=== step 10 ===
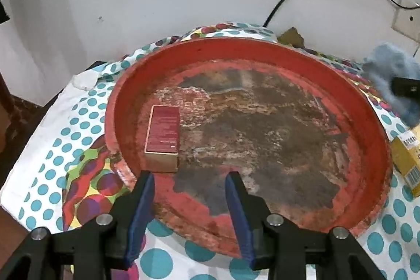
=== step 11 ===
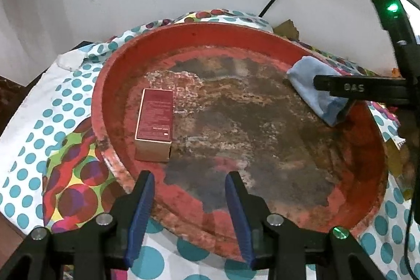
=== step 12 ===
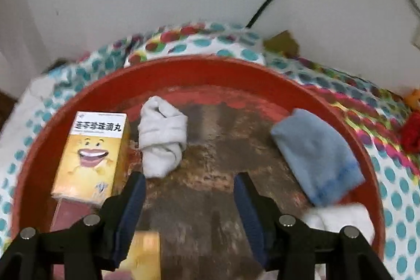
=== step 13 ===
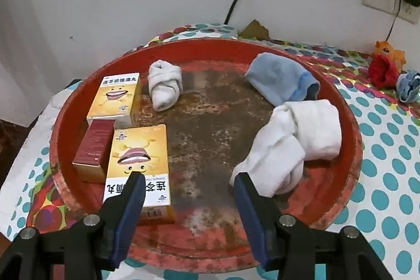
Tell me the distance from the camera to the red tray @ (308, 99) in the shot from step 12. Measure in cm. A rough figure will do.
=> That's 22 cm.
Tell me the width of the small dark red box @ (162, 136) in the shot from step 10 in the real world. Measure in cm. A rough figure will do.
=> Close to 3 cm.
